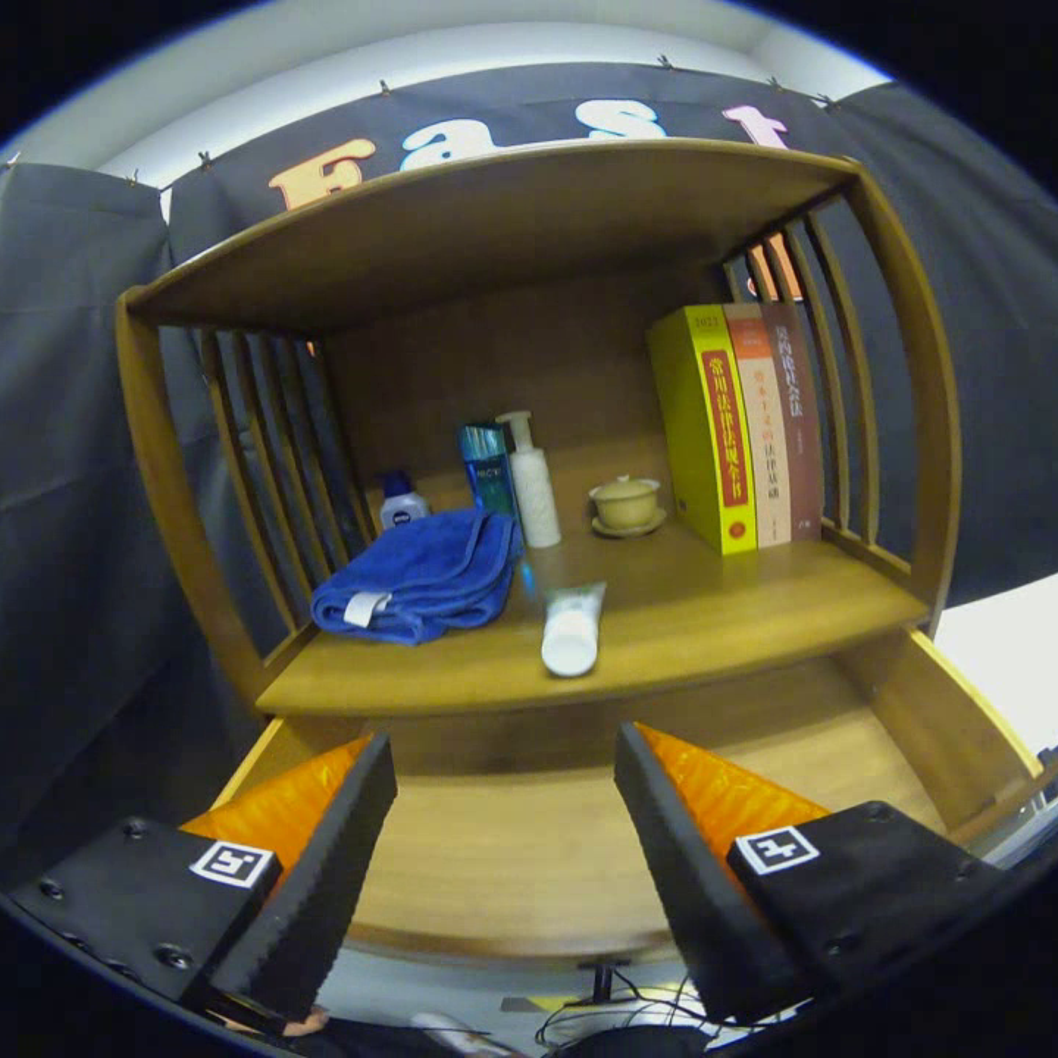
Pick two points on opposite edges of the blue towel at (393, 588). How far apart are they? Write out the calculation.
Real size ≈ 20.1 cm
Opposite edges: (313, 612), (519, 551)
Apparent size = √((519 − 313)² + (612 − 551)²) = 215 px
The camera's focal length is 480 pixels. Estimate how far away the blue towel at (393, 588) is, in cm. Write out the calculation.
Distance = focal length × real size ÷ apparent size = 480 × 20.1 ÷ 215 = 44.9 cm
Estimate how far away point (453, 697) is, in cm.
30.6
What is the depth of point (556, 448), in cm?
57.7
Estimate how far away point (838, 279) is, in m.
0.257
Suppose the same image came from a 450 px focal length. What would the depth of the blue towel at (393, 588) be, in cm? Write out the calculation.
Distance = focal length × real size ÷ apparent size = 450 × 20.1 ÷ 215 = 42.1 cm
